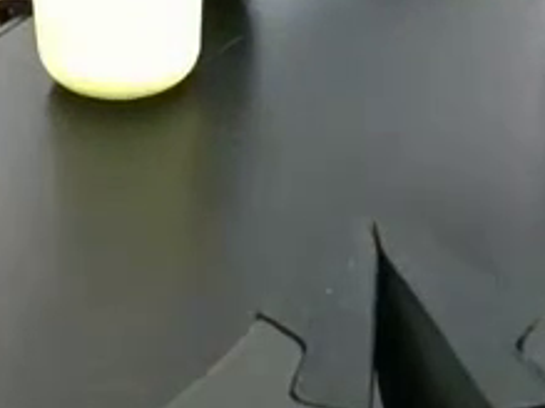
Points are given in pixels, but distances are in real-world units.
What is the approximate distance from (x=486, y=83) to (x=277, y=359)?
38.6 cm

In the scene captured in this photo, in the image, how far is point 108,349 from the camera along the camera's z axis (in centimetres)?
27.6

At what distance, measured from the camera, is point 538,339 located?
7.0 cm

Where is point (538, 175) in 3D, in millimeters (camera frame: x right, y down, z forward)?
(119, -13, 360)

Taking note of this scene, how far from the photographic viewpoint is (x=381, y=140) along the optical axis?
1.251ft

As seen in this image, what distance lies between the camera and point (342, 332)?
73 mm

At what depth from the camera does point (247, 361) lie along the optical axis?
6.9 centimetres

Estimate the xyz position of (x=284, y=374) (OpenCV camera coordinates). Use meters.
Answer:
(0.001, 0.013, 0.066)

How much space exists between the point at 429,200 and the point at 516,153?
60 millimetres

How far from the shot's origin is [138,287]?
0.30 m

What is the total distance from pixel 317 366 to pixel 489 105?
1.193 feet

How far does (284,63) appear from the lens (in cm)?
44.4

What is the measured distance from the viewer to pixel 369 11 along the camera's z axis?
0.50m

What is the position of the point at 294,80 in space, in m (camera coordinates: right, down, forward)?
(0.012, -0.066, 0.428)

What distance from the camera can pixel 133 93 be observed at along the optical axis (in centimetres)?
39.3

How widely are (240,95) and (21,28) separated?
0.15 meters
